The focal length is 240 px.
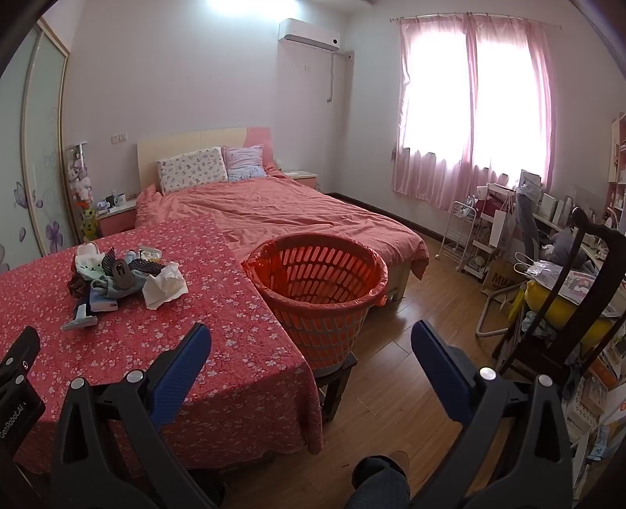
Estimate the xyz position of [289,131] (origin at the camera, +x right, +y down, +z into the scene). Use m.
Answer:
(-0.271, -1.490, 2.638)

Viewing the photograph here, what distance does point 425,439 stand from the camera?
0.67m

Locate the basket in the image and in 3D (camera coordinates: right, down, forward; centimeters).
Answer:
[321, 298], at (2.5, 11.4, 64.0)

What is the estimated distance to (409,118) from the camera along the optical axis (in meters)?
2.15

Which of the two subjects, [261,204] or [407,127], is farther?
[407,127]

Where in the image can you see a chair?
(585, 303)

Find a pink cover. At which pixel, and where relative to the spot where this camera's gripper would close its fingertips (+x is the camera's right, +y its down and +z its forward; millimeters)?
[282,211], offset (-188, -310, 1356)

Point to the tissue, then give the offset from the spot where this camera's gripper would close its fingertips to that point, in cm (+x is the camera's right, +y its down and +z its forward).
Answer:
[164, 287], offset (-21.9, 1.1, 17.8)

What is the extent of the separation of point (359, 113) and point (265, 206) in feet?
6.87

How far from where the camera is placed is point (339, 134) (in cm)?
304.5

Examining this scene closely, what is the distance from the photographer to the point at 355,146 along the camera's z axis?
2.92 meters

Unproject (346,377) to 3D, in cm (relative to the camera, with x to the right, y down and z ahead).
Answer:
(10.1, 35.5, 63.6)

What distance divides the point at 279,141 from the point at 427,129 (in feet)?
5.51

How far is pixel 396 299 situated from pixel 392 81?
245.3 centimetres

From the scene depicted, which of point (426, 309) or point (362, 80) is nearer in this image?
point (426, 309)

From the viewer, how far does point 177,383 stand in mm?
72

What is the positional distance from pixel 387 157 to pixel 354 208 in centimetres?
145.1

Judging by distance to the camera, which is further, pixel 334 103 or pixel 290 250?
pixel 334 103

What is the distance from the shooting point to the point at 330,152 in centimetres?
310.5

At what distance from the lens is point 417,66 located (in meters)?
1.79

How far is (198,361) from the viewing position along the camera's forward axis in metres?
0.09

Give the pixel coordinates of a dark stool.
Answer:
(337, 380)
